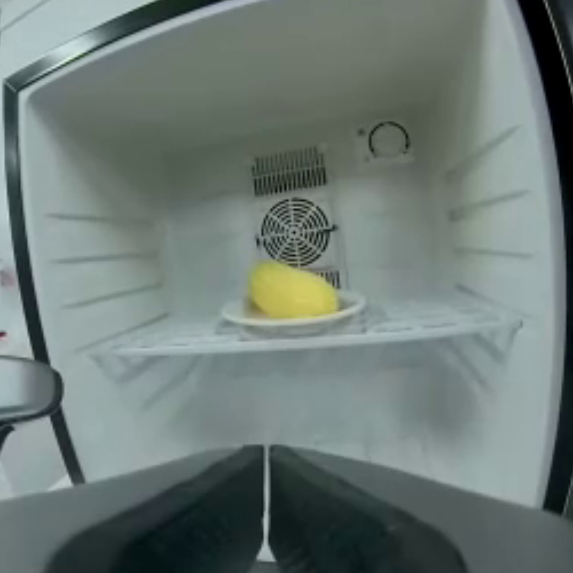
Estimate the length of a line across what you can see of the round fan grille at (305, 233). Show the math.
Physical size: about 8.3 cm
Edge pixels: (264, 220), (329, 242)
Size in the image = sqrt((329 - 264)^2 + (242 - 220)^2) = 69 px
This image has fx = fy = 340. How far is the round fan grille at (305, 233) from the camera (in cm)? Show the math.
Depth = focal length * physical size / size in the image = 340 * 8.3 / 69 = 40.9 cm
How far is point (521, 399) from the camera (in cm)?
21.1
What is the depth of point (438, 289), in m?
0.380
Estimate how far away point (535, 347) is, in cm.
19.5
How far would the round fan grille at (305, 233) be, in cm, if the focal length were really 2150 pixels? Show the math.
Depth = focal length * physical size / size in the image = 2150 * 8.3 / 69 = 258.6 cm
